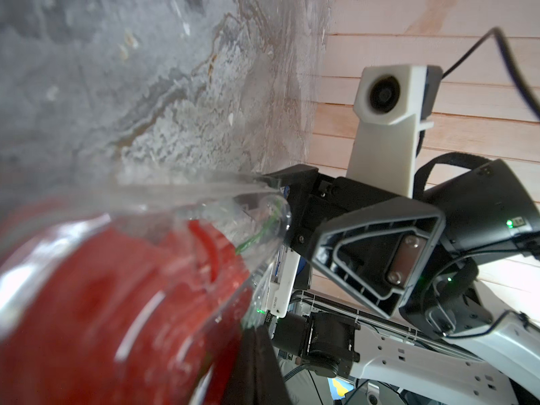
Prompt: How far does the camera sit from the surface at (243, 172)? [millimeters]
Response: 150 mm

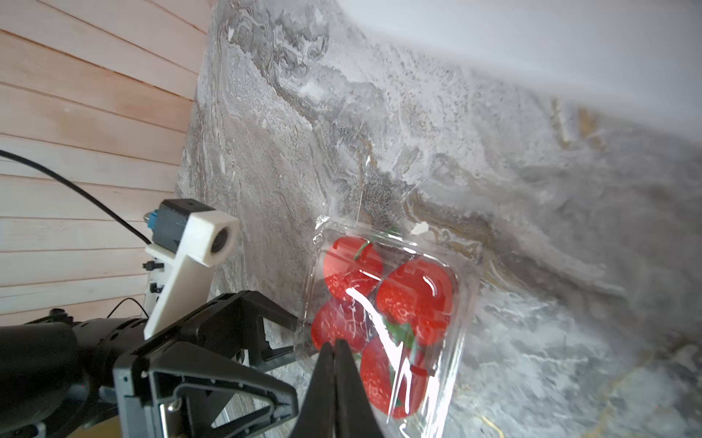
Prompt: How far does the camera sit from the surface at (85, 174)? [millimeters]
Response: 451 mm

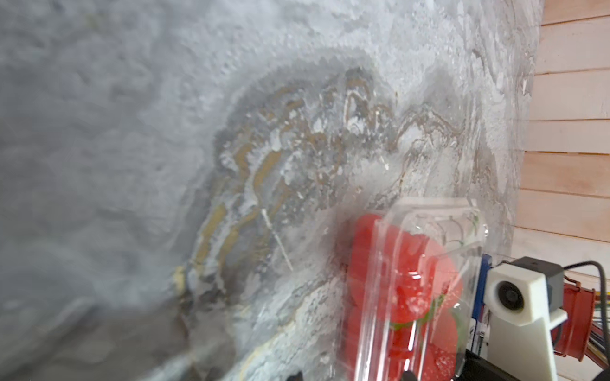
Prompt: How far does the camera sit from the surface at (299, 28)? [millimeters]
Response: 104 mm

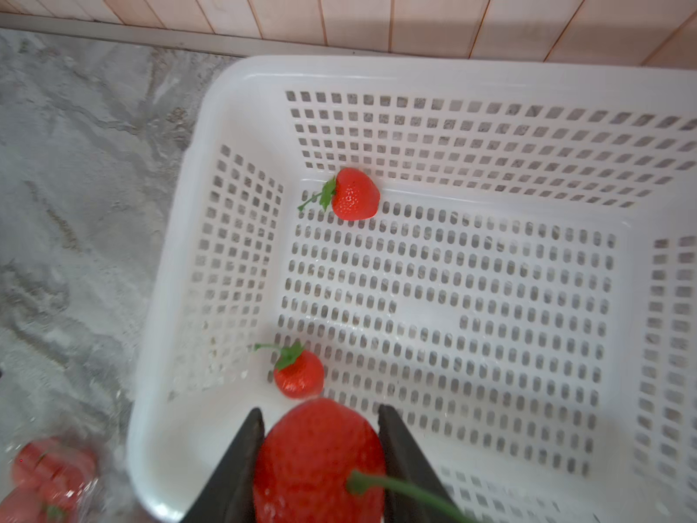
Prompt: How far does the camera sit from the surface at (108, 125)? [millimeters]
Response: 322 mm

